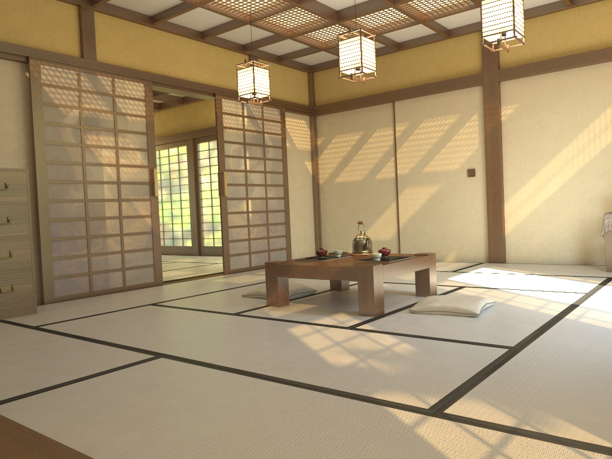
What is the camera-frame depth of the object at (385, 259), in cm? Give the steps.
Opposite edges: (357, 260), (414, 257)
Physical size across the line of sight ≈ 43.8 cm
Size in pixels = sqrt((414 - 357)^2 + (260 - 257)^2) = 57 px
Focal length ≈ 530 px
Distance from the camera = focal length * physical size / size in pixels = 530 * 43.8 / 57 = 407.3 cm
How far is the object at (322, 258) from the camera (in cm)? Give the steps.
Opposite edges: (295, 260), (350, 255)
Physical size across the line of sight ≈ 46.6 cm
Size in pixels = sqrt((350 - 295)^2 + (260 - 255)^2) = 55 px
Distance from the camera = focal length * physical size / size in pixels = 530 * 46.6 / 55 = 449.1 cm
